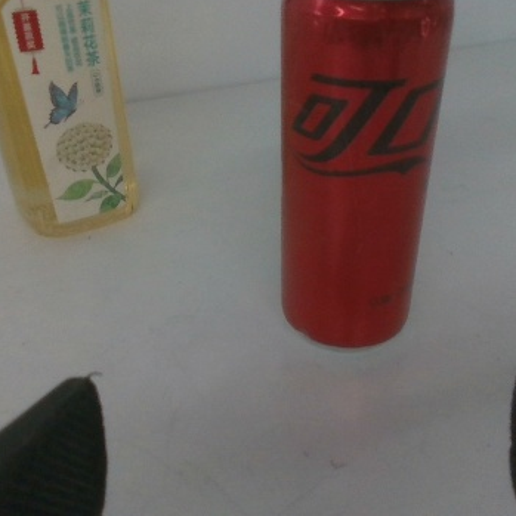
Q1. If the yellow tea bottle located at (37,22) slid into the red can located at (365,30), which way would the red can located at (365,30) get knocked from the camera's view, left or right?
A1. right

Q2. A mislabeled point sits on the yellow tea bottle located at (37,22) although it was supposed to mark the red can located at (365,30). Is the mistake an offset to the left or right?
A2. left

Q3. Would a student be correct in claiming the camera is closer to the red can located at (365,30) than to the yellow tea bottle located at (37,22)?
A3. yes

